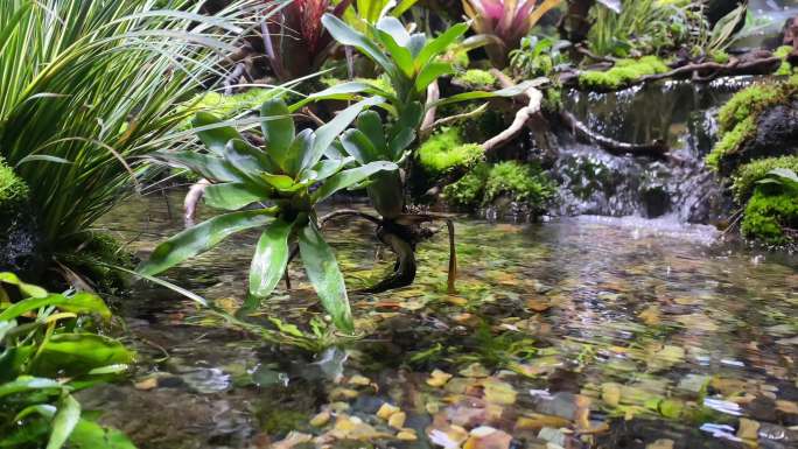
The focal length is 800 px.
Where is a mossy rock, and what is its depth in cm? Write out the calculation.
Position in the image: (502, 186)
Opposite edges: (443, 189), (553, 184)
Span in the image = √((553 − 443)² + (189 − 184)²) = 110 px
True span ≈ 12.9 cm
Distance = focal length × true span ÷ span in the image = 800 × 12.9 ÷ 110 = 93.8 cm
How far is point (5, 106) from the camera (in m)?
0.46
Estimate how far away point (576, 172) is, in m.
0.97
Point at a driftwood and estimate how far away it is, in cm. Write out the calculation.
Position in the image: (699, 69)
Opposite edges: (561, 83), (781, 62)
Span in the image = √((781 − 561)² + (83 − 62)²) = 221 px
True span ≈ 27.3 cm
Distance = focal length × true span ÷ span in the image = 800 × 27.3 ÷ 221 = 98.8 cm
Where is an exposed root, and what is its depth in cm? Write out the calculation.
Position in the image: (614, 144)
Opposite edges: (562, 120), (664, 156)
Span in the image = √((664 − 562)² + (156 − 120)²) = 108 px
True span ≈ 12.9 cm
Distance = focal length × true span ÷ span in the image = 800 × 12.9 ÷ 108 = 95.6 cm
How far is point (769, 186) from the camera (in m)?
0.78
